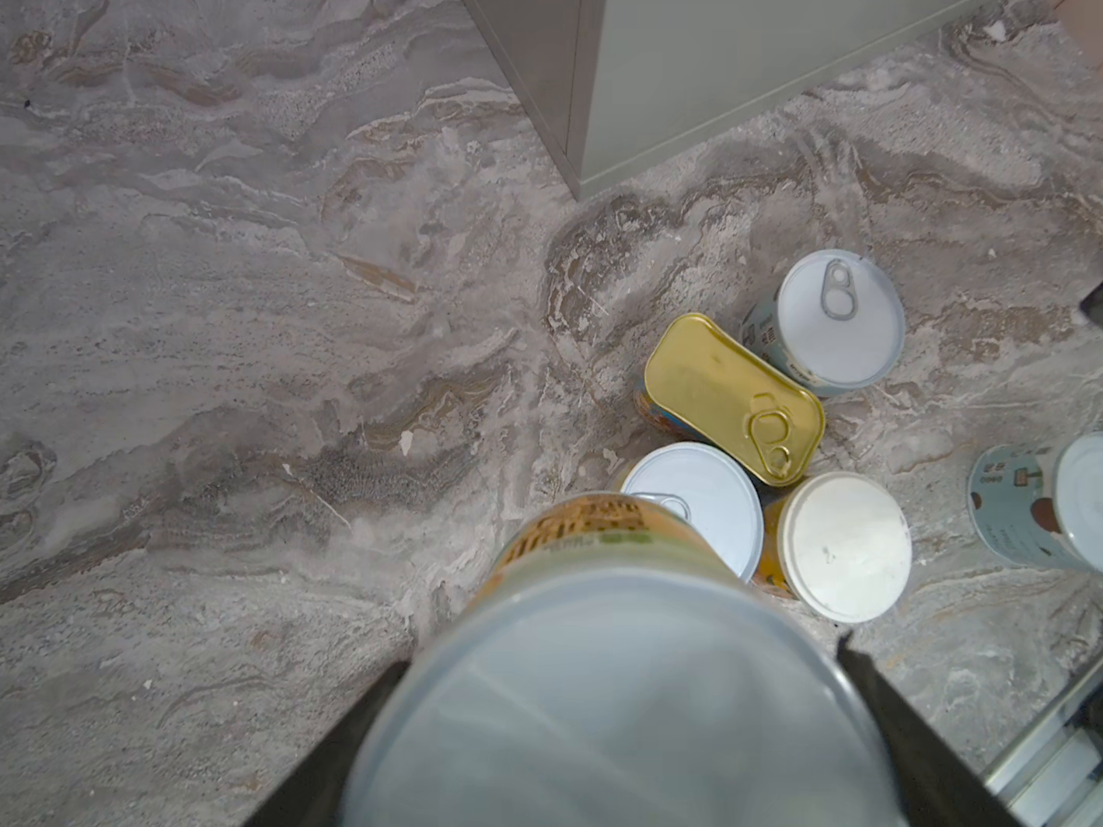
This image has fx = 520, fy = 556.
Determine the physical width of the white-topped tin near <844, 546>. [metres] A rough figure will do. Around 0.07 m, I'd say.
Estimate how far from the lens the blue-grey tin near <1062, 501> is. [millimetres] 289 mm, roughly.
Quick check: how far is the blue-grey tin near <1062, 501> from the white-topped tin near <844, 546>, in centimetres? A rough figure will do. Estimated: 14 cm.
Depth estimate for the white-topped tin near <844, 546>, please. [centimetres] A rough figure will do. I'd estimate 25 cm.
